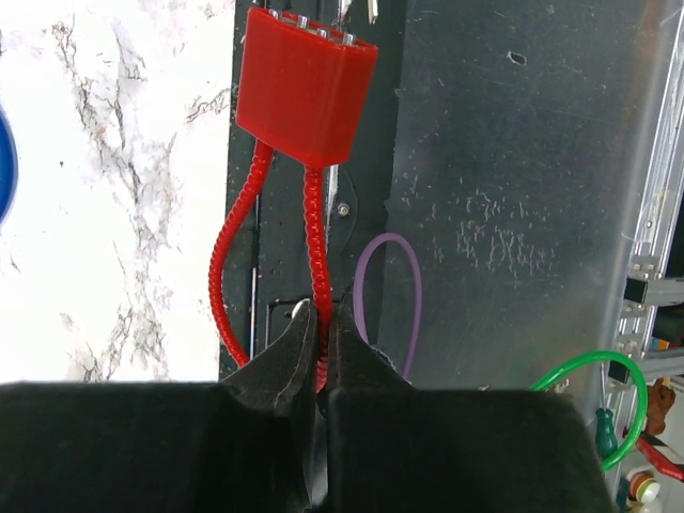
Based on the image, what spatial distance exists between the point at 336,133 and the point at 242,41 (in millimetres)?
276

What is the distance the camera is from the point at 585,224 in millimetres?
515

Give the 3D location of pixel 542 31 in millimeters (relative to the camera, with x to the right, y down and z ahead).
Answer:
(206, -240, 432)

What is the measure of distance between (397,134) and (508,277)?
0.215 m

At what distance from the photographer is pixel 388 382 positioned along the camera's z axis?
0.081 m

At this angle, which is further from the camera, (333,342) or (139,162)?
(139,162)

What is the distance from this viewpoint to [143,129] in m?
0.310

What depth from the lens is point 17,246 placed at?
11.55 inches

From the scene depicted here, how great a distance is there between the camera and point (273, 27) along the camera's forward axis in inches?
3.80

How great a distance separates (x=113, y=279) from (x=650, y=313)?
0.691m

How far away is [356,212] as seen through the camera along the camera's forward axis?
1.274 ft

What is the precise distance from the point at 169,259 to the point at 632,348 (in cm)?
63.3

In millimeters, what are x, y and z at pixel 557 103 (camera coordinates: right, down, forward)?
(235, -175, 459)

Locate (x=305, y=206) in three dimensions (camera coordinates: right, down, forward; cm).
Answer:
(-1.1, -1.5, 11.7)

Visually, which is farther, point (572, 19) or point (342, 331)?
point (572, 19)

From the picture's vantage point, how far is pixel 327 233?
0.381 metres

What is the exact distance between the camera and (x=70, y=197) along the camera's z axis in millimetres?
300

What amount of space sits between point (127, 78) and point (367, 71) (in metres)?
0.273

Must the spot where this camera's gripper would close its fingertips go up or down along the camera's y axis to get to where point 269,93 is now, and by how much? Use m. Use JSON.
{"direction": "up", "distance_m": 0.061}

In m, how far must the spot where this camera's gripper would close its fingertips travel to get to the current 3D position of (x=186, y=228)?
0.227

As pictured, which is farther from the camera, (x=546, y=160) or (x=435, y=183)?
(x=546, y=160)

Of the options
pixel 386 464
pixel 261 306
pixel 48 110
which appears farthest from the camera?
pixel 261 306

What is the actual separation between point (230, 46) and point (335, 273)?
207 mm

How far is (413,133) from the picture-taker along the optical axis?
396 mm

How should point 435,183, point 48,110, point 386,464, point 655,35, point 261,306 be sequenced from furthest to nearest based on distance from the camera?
point 655,35 > point 435,183 > point 261,306 > point 48,110 > point 386,464

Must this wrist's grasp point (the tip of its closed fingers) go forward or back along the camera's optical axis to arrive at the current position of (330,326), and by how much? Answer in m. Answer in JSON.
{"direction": "back", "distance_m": 0.029}

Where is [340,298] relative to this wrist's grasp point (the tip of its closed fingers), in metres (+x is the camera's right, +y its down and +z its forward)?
(0.002, 0.016, 0.251)
